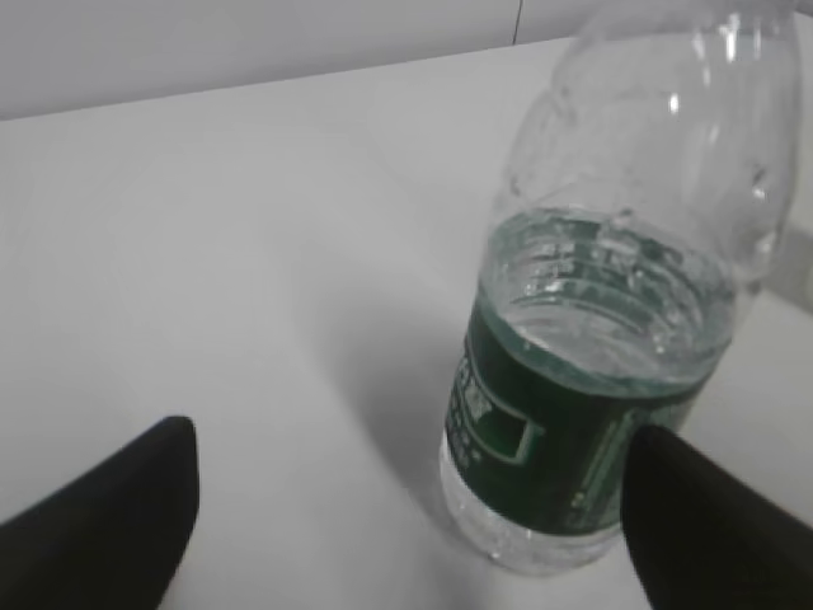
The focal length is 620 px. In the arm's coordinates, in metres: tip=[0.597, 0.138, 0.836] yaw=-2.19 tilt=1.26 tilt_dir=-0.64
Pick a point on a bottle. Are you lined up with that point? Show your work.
Bottle: pixel (572, 421)
Going straight down, the gripper lands: below the image
Gap right in the image ≈ 0.033 m
Gap up in the image ≈ 0.012 m
Image right, in the arm's axes = (cos(yaw), sin(yaw)) = (cos(-2.19), sin(-2.19)) = (-0.580, -0.814)
Image up, in the arm's axes = (-sin(yaw), cos(yaw)) = (0.814, -0.580)
Move = gap right · image right + gap up · image up = 0.033 · (-0.580, -0.814) + 0.012 · (0.814, -0.580) = (-0.009, -0.034) m
New position = tip + move = (0.597, 0.138) + (-0.009, -0.034) = (0.588, 0.104) m
Distance to move = √((-0.009)² + (-0.034)²) = 0.035 m
Lined up (within 0.02 m)? 0.035 ≥ 0.02, so no
